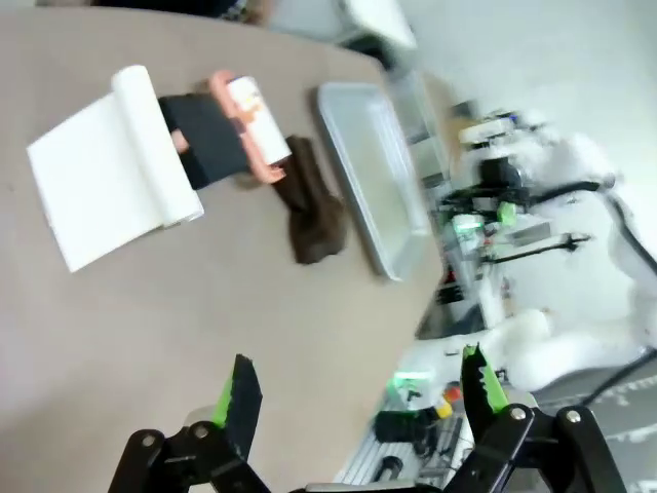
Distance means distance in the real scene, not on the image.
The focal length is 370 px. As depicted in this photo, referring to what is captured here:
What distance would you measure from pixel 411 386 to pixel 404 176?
527mm

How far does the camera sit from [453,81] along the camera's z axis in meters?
3.424

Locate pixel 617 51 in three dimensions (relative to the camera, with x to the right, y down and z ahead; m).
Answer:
(2.728, -2.069, 2.390)

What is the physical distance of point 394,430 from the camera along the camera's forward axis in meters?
0.808

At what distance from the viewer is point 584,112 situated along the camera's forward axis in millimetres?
2834

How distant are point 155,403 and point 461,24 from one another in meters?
4.125

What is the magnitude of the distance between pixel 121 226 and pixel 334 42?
51.66 inches

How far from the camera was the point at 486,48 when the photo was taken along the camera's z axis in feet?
10.196

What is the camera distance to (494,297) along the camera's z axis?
230.3 centimetres

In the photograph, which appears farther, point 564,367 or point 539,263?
point 539,263

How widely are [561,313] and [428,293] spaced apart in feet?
11.214

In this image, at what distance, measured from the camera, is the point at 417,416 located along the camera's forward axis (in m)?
0.817

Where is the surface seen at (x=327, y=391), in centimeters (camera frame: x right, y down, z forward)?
(-1.0, 16.0, 45.2)

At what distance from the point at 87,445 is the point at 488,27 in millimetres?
4149

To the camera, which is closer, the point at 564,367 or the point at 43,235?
the point at 43,235

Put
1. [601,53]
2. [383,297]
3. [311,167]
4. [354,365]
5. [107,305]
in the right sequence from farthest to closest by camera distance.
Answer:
[601,53], [383,297], [354,365], [311,167], [107,305]

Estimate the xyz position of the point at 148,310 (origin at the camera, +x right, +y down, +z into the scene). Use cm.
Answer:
(-15.4, 3.7, 27.6)

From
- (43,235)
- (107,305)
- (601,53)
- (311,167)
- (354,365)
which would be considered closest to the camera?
(43,235)

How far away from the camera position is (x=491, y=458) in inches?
2.99

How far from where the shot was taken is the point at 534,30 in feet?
9.082

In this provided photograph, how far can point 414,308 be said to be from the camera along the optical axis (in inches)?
29.63

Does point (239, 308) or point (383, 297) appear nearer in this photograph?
point (239, 308)

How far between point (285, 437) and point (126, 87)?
359mm
